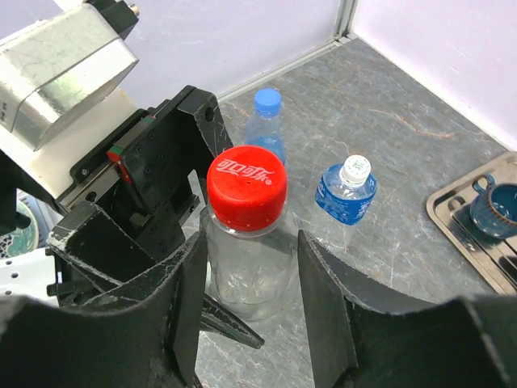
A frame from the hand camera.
If a bug swapped left and right in a detector, which object would it wrongly call the left one, the blue-capped bottle @ <262, 132> or the white cap @ <354, 173>?
Answer: the white cap
Which direction word would mislead someone about where the blue cap @ <268, 99> is relative to the white cap @ <354, 173>, left or right?
Answer: right
In a depth image where larger numbers mean farther from the camera, which would have the smaller value, the red cap @ <246, 179> or the white cap @ <354, 173>?
Answer: the red cap
